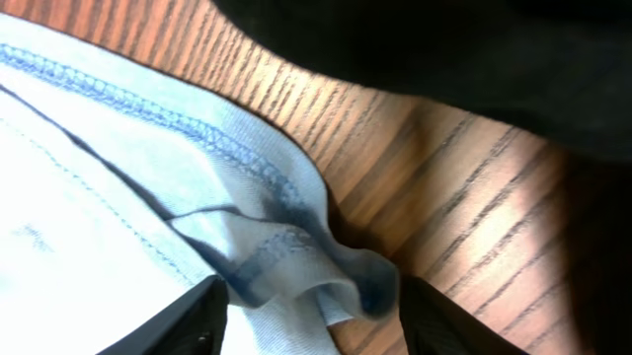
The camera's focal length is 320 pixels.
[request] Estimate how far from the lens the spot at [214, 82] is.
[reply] Approximately 84mm.
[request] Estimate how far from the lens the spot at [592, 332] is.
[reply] Approximately 91mm.
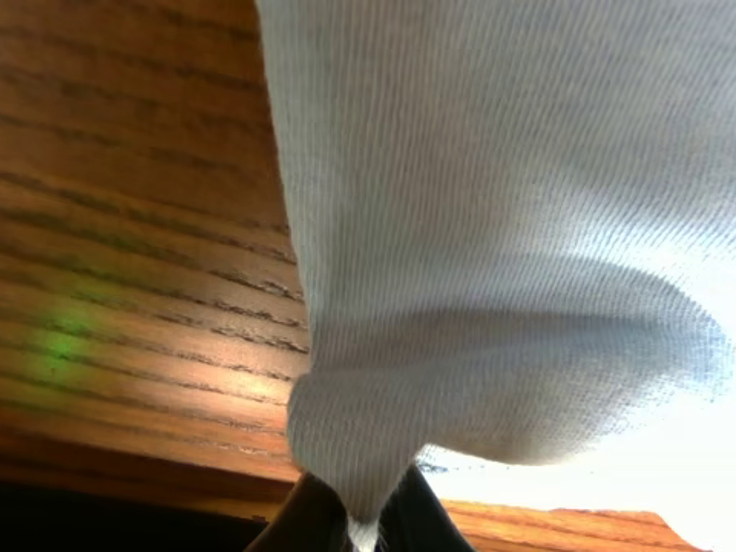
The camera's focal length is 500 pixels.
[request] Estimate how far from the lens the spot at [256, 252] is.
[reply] Approximately 70mm.
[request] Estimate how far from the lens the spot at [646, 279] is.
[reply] Approximately 73mm.
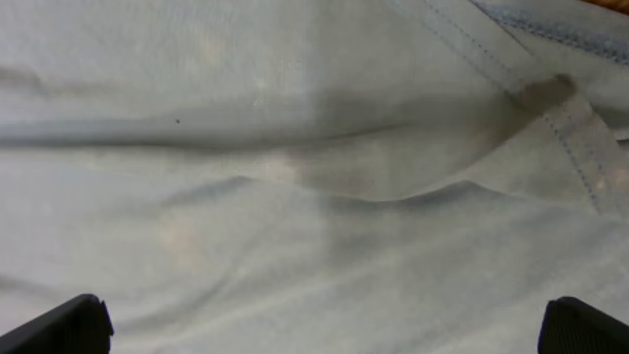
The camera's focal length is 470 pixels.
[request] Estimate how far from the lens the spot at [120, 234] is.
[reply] Approximately 245mm.
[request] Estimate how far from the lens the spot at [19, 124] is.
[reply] Approximately 232mm.
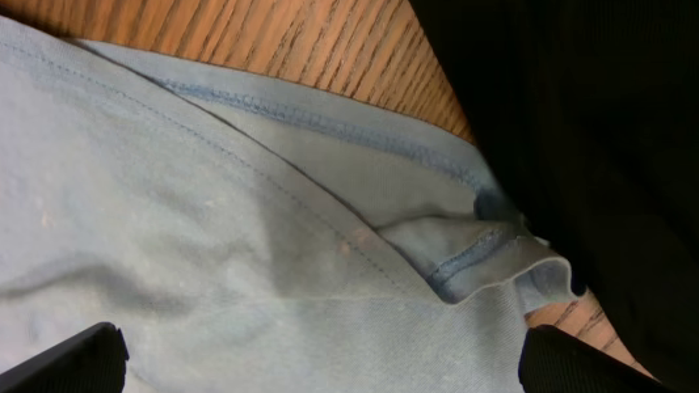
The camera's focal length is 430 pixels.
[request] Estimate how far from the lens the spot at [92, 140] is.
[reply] Approximately 164mm.
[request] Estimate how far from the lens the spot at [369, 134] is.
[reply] Approximately 147mm.
